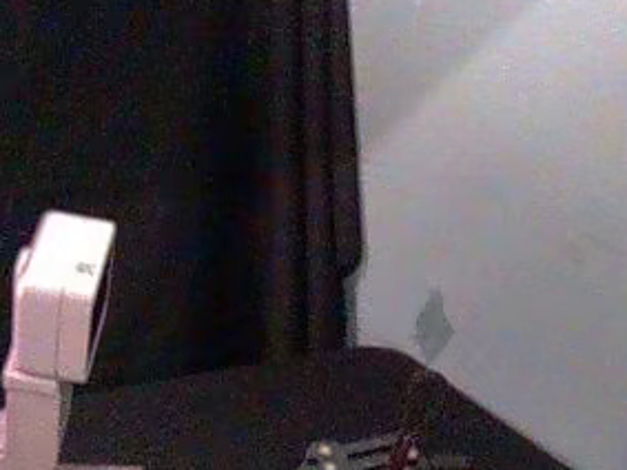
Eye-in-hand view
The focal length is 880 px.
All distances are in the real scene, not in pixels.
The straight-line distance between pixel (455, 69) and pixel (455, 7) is 0.051 m.
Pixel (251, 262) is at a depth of 0.982 m.
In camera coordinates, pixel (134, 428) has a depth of 0.758 m.
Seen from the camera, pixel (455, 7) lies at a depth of 0.739 m.
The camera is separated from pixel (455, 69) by 0.750 m.
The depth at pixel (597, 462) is 0.639 m.
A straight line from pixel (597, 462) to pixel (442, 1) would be 0.402 m long.
